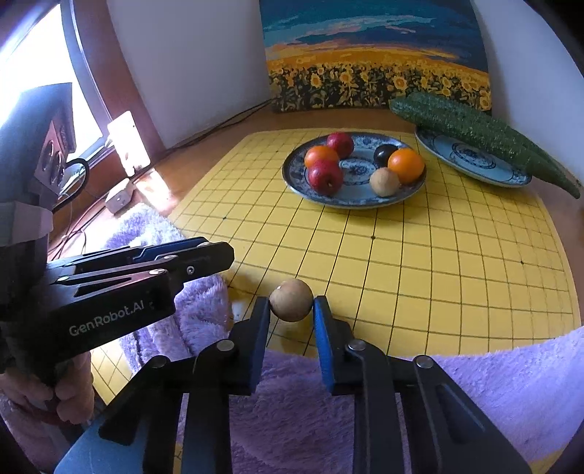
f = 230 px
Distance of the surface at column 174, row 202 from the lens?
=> 27.2 centimeters.
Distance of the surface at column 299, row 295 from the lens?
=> 11.3 centimeters.
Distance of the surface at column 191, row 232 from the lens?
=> 21.6 centimeters.
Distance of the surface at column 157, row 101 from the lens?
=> 39.0 centimeters.
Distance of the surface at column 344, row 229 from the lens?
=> 17.6 centimeters.
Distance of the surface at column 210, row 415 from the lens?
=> 4.4 centimeters.
